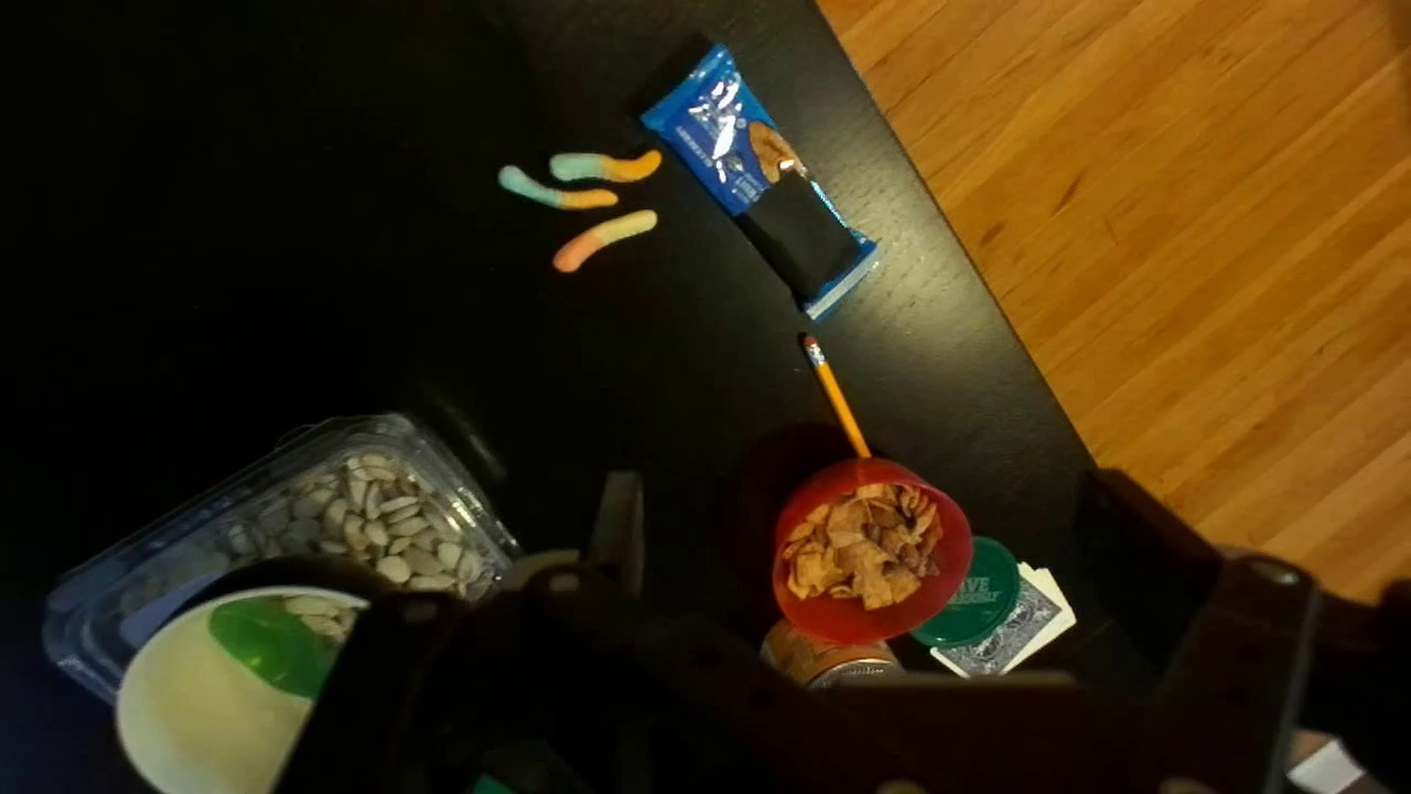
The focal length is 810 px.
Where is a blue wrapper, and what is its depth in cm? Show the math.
Pixel: (712, 122)
Edges: (681, 81), (854, 284)
Apparent size = √((854 − 681)² + (284 − 81)²) = 267 px
True size ≈ 13.6 cm
Distance from the camera = focal length × true size ÷ apparent size = 810 × 13.6 ÷ 267 = 41.3 cm
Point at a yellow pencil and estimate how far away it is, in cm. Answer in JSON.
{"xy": [810, 343], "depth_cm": 45.5}
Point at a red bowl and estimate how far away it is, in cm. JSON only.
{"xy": [835, 619], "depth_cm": 49.5}
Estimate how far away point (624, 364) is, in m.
0.439
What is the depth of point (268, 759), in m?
0.356
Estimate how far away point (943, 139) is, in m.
1.194
